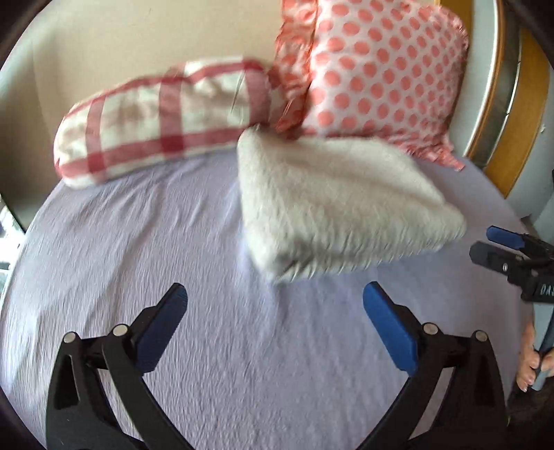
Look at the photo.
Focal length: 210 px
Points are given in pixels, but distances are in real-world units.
Question: What is the distance between the point at (358, 255) and the point at (173, 180), measured point to point?
Answer: approx. 251 millimetres

Question: Find the depth of the point at (113, 282).
Answer: approx. 158 millimetres

Question: Is the point at (188, 66) out past 100 millimetres from the camera? (yes/no)
Answer: yes

Question: The point at (358, 255) vs the point at (313, 70): is the first one nearer the camera? (yes/no)
Answer: yes

Question: how far away is the point at (173, 180) from the camera in this shot
Answer: approx. 268 millimetres

Question: Compute the depth of the point at (378, 111) in camera coordinates.
Answer: approx. 311 millimetres

Question: I want to know how far the point at (391, 327) is from the camera.
Answer: approx. 75 millimetres

